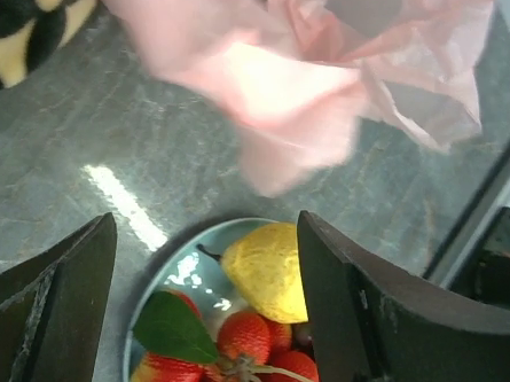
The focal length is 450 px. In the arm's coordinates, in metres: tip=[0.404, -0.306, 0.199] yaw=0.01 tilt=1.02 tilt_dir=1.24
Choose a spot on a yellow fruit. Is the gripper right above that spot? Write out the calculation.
Yellow fruit: pixel (261, 264)
Spot straight below the gripper: (81, 207)
Gap right in the image ≈ 0.114 m
Gap up in the image ≈ -0.042 m
Image right, in the arm's axes = (cos(yaw), sin(yaw)) = (cos(0.01), sin(0.01)) = (1.000, 0.010)
Image up, in the arm's axes = (-sin(yaw), cos(yaw)) = (-0.010, 1.000)
Move = gap right × image right + gap up × image up = 0.114 × (1.000, 0.010) + (-0.042) × (-0.010, 1.000) = (0.114, -0.041) m
Target = tip + move = (0.404, -0.306) + (0.114, -0.041) = (0.518, -0.347) m
Length of the move = √(0.114² + (-0.041)²) = 0.121 m
Lined up (within 0.02 m)? 0.121 ≥ 0.02, so no
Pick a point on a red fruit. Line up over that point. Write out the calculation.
Red fruit: pixel (243, 333)
Spot straight below the gripper: (81, 207)
Gap right in the image ≈ 0.099 m
Gap up in the image ≈ -0.088 m
Image right, in the arm's axes = (cos(yaw), sin(yaw)) = (cos(0.01), sin(0.01)) = (1.000, 0.010)
Image up, in the arm's axes = (-sin(yaw), cos(yaw)) = (-0.010, 1.000)
Move = gap right × image right + gap up × image up = 0.099 × (1.000, 0.010) + (-0.088) × (-0.010, 1.000) = (0.100, -0.087) m
Target = tip + move = (0.404, -0.306) + (0.100, -0.087) = (0.504, -0.393) m
Length of the move = √(0.100² + (-0.087)²) = 0.133 m
Lined up before moving (within 0.02 m)? 0.133 ≥ 0.02, so no
